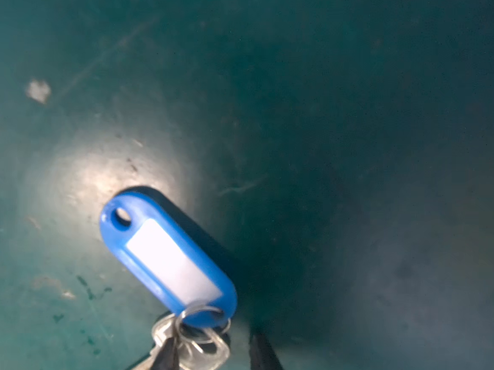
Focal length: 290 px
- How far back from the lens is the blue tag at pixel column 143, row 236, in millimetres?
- 83 millimetres or so.
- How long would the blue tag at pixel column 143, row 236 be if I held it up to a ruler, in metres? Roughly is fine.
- 0.05 metres.
